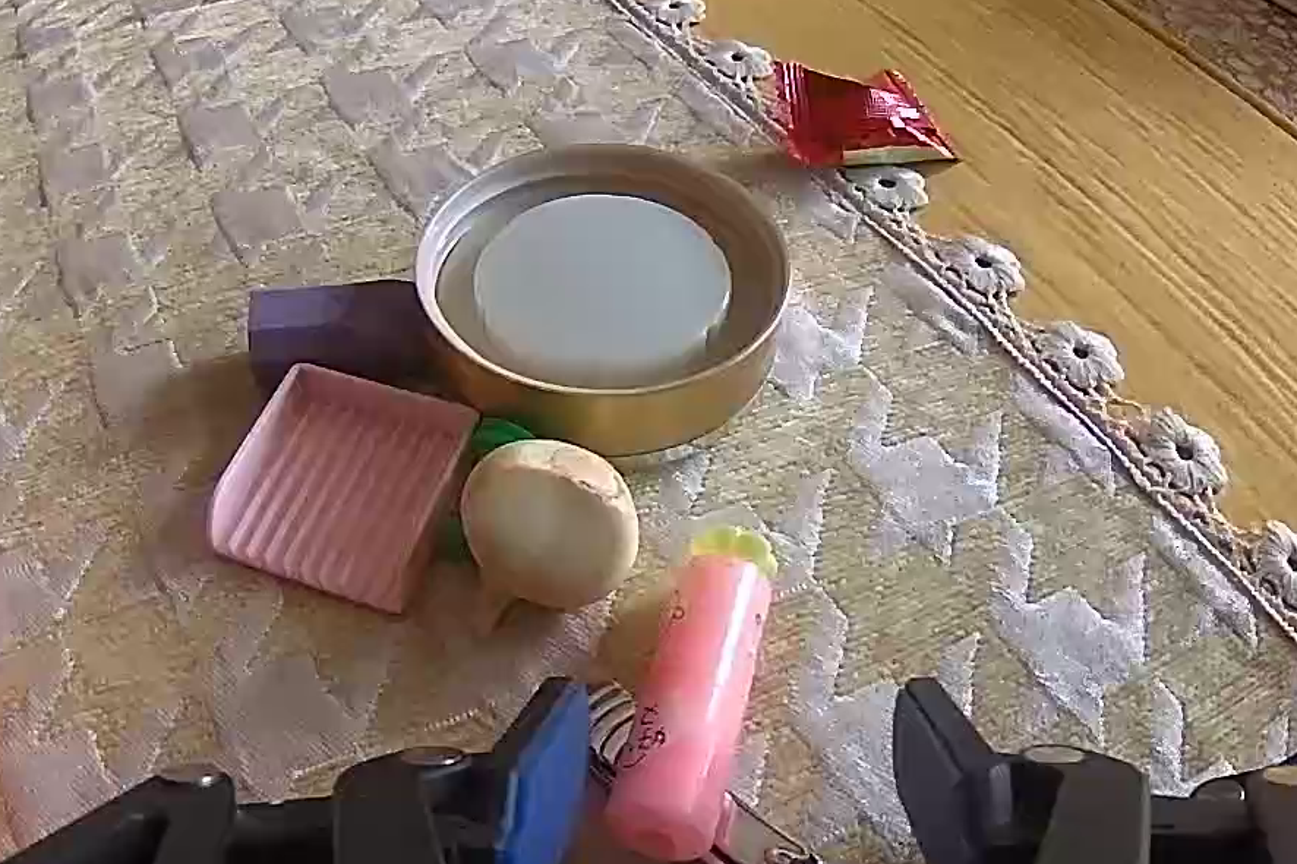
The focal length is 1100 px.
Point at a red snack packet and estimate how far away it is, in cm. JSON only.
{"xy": [857, 119], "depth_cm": 27.3}
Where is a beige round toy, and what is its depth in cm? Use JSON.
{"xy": [552, 522], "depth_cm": 18.0}
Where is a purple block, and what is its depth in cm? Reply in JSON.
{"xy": [330, 331], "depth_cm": 20.9}
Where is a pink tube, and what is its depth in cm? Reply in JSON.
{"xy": [703, 705], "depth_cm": 16.3}
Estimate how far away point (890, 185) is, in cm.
28.5
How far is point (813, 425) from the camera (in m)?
0.229
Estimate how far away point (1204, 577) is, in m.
0.215
